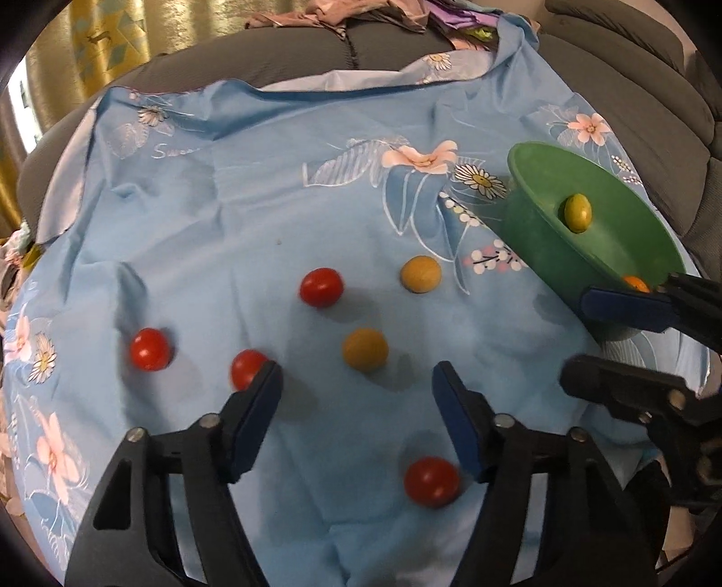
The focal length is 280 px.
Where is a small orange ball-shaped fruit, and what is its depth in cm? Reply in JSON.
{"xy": [364, 349], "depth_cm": 15.2}
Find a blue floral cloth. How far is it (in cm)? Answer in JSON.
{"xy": [194, 219], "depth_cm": 20.1}
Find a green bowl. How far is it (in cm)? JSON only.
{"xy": [547, 245], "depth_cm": 14.5}
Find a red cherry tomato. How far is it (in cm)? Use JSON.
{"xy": [432, 482], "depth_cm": 10.6}
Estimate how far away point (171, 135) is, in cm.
32.7
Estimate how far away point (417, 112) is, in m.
0.393
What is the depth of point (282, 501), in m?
0.117
